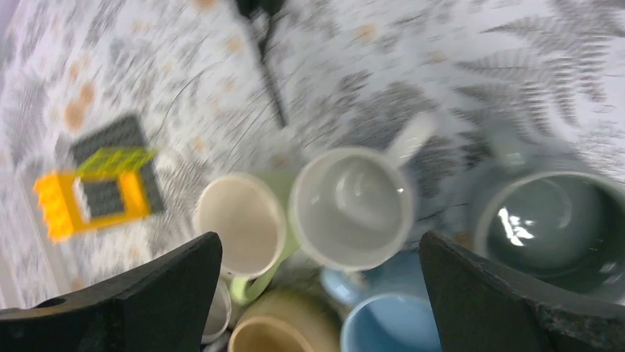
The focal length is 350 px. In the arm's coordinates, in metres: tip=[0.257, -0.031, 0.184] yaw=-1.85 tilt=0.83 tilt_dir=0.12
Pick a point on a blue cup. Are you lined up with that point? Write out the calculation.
Blue cup: at (390, 347)
Going straight down, the gripper lands at: (400, 192)
Gap right in the image ~ 0.004 m
Gap up in the image ~ -0.125 m
Image right, in the arm's axes = (cos(yaw), sin(yaw)) = (cos(-1.85), sin(-1.85)) = (-0.276, -0.961)
Image up, in the arm's axes = (-sin(yaw), cos(yaw)) = (0.961, -0.276)
Move = gap right * image right + gap up * image up = 0.004 * (-0.276, -0.961) + (-0.125) * (0.961, -0.276) = (-0.121, 0.031) m
Target = tip + move = (0.257, -0.031) + (-0.121, 0.031) = (0.136, 0.000) m
Distance to move = sqrt((-0.121)**2 + 0.031**2) = 0.125 m
Lined up (within 0.02 m)? 0.125 >= 0.02, so no
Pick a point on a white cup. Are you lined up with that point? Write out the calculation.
White cup: at (352, 194)
Going straight down, the gripper lands at: (400, 192)
Gap right in the image ~ -0.039 m
Gap up in the image ~ -0.001 m
Image right, in the arm's axes = (cos(yaw), sin(yaw)) = (cos(-1.85), sin(-1.85)) = (-0.276, -0.961)
Image up, in the arm's axes = (-sin(yaw), cos(yaw)) = (0.961, -0.276)
Move = gap right * image right + gap up * image up = -0.039 * (-0.276, -0.961) + (-0.001) * (0.961, -0.276) = (0.010, 0.038) m
Target = tip + move = (0.257, -0.031) + (0.010, 0.038) = (0.267, 0.007) m
Distance to move = sqrt(0.010**2 + 0.038**2) = 0.039 m
Lined up (within 0.02 m)? 0.039 >= 0.02, so no
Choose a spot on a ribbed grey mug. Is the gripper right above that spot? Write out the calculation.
Ribbed grey mug: at (558, 224)
Going straight down, the gripper lands at: (400, 192)
Gap right in the image ~ 0.124 m
Gap up in the image ~ -0.020 m
Image right, in the arm's axes = (cos(yaw), sin(yaw)) = (cos(-1.85), sin(-1.85)) = (-0.276, -0.961)
Image up, in the arm's axes = (-sin(yaw), cos(yaw)) = (0.961, -0.276)
Move = gap right * image right + gap up * image up = 0.124 * (-0.276, -0.961) + (-0.020) * (0.961, -0.276) = (-0.053, -0.114) m
Target = tip + move = (0.257, -0.031) + (-0.053, -0.114) = (0.204, -0.145) m
Distance to move = sqrt((-0.053)**2 + (-0.114)**2) = 0.126 m
Lined up (within 0.02 m)? 0.126 >= 0.02, so no
